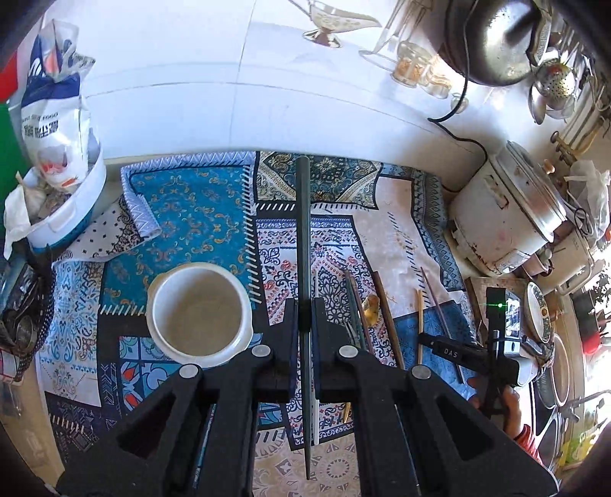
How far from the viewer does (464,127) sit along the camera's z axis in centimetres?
36.1

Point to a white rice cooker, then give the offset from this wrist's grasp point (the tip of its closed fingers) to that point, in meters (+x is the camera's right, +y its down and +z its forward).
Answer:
[504,218], offset (0.395, -0.090, 0.211)

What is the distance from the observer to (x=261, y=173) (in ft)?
1.271

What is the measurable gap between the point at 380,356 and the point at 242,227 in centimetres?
27.1

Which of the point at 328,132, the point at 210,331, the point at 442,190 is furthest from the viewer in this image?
the point at 442,190

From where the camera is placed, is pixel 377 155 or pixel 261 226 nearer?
pixel 261 226

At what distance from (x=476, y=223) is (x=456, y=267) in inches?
4.19

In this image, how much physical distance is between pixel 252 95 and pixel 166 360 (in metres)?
0.361

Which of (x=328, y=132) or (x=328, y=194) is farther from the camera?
(x=328, y=194)

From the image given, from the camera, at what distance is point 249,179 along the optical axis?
389 millimetres

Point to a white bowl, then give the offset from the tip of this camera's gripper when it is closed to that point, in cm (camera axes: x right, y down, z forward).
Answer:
(199, 314), offset (-10.3, 3.1, 7.3)

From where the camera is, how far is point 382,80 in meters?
0.278

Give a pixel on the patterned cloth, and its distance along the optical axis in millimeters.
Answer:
[191, 214], 324 millimeters

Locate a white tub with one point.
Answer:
(69, 214)

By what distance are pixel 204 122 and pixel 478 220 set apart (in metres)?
0.548

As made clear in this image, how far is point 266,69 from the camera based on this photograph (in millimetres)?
246

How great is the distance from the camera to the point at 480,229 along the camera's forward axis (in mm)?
399

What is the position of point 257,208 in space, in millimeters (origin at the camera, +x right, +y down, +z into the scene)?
(-78, -60, 365)

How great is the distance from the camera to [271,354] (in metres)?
0.072

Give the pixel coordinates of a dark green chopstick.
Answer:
[304, 229]

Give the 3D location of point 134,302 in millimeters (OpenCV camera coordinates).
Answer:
(-216, 70, 232)

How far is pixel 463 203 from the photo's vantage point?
448 mm
